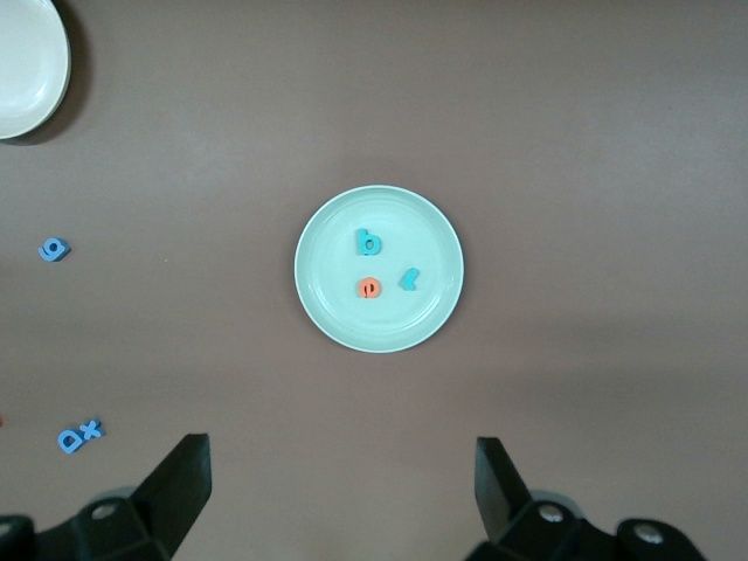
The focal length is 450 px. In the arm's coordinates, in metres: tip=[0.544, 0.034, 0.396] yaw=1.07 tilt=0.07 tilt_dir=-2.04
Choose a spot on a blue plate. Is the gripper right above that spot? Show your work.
Blue plate: pixel (380, 233)
Where the gripper would land: (386, 293)
Gap right in the picture ≈ -0.007 m
Gap up in the picture ≈ 0.073 m
Picture right, in the arm's axes = (cos(yaw), sin(yaw)) = (cos(1.07), sin(1.07)) = (0.480, 0.877)
Picture up, in the arm's axes = (-sin(yaw), cos(yaw)) = (-0.877, 0.480)
Move = gap right × picture right + gap up × picture up = -0.007 × (0.480, 0.877) + 0.073 × (-0.877, 0.480) = (-0.067, 0.029) m
Target = tip + move = (0.544, 0.034) + (-0.067, 0.029) = (0.477, 0.063) m
Distance to move = √((-0.067)² + 0.029²) = 0.073 m
Lined up (within 0.02 m)? 0.073 ≥ 0.02, so no
